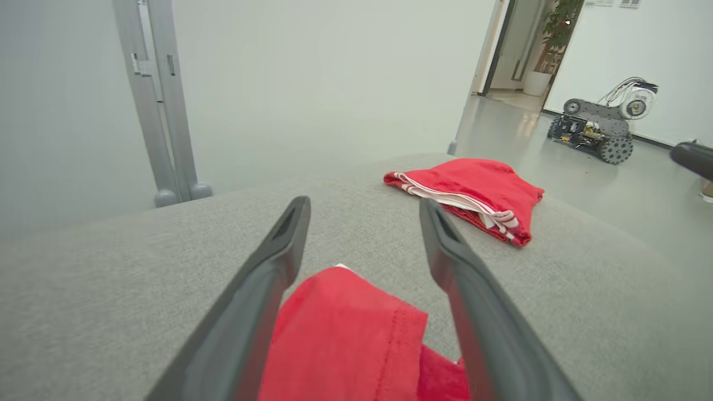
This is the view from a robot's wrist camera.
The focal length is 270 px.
Query: I'm wondering how far point column 104, row 228 is from point column 250, row 204. Answer in cm. Number only.
Result: 14.4
Query: Give an estimate of the distance between point column 450, row 19 and point column 375, row 40. Answer in cm. Number only.
Result: 30.9
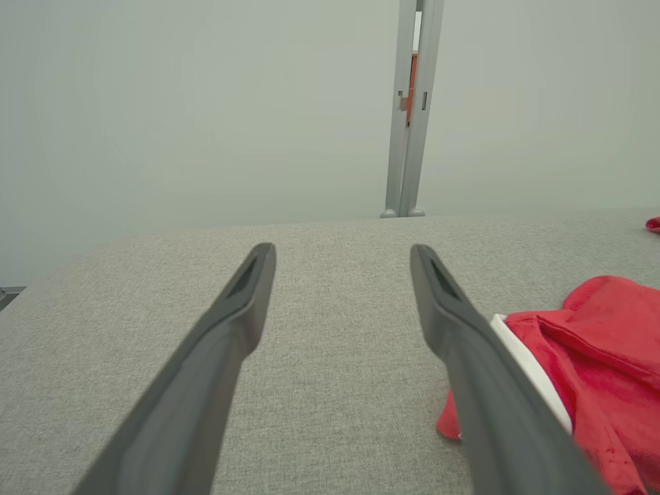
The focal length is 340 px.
Query: I'm wondering how far point column 353, row 447 is from point column 279, row 339. Answer in cm. Number only.
Result: 10.0
Query: Give an estimate of the distance between point column 521, row 136 and point column 291, row 327. Answer in cm. Number only.
Result: 70.7
